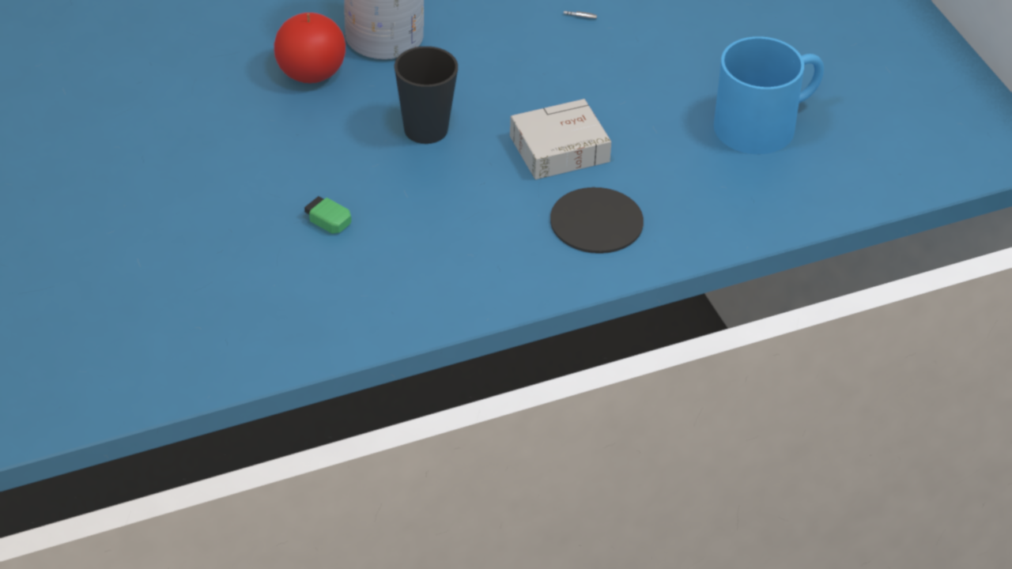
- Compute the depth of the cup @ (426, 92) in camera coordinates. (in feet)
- 7.7 ft
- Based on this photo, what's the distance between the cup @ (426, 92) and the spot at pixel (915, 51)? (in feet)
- 1.8 ft
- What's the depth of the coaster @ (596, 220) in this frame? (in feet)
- 7.7 ft
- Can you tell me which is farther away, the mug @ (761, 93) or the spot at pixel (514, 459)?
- The mug @ (761, 93)
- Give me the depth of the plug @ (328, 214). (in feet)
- 7.6 ft
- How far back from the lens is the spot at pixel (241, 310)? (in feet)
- 7.3 ft
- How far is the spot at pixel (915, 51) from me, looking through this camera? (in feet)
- 8.4 ft
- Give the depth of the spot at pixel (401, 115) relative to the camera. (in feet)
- 8.0 ft
